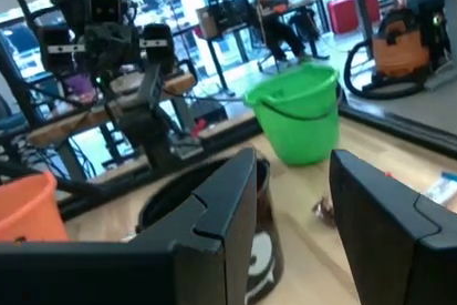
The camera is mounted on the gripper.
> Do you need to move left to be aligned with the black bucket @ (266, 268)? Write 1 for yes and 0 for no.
1
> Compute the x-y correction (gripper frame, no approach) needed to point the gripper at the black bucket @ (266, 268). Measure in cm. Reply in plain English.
Aligning the claw with the black bucket @ (266, 268) in the gripper's frame takes 1.3 cm to the left and 22.8 cm down.
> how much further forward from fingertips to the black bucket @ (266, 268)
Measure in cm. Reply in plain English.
The along-axis distance from the fingertips to the black bucket @ (266, 268) works out to 19.1 cm.
